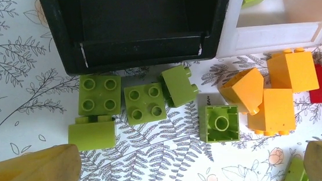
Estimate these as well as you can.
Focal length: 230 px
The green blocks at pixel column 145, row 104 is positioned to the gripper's left.
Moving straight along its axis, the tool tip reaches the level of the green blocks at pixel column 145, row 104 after 3.4 in.
